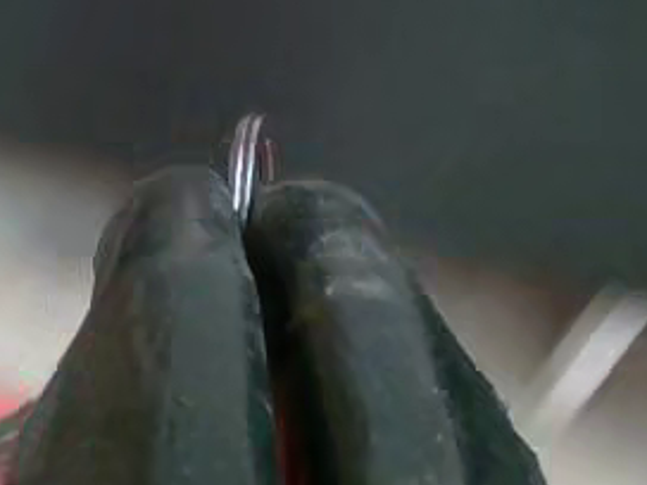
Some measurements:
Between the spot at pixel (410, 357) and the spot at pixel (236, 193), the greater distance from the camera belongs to the spot at pixel (236, 193).
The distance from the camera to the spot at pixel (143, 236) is 7 cm.
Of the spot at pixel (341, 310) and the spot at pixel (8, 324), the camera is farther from the spot at pixel (8, 324).
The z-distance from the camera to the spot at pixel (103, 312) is 7 cm.
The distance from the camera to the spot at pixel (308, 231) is 8 cm.
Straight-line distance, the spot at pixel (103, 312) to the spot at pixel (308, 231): 2 cm.
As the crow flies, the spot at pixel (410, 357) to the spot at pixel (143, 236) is 2 cm.
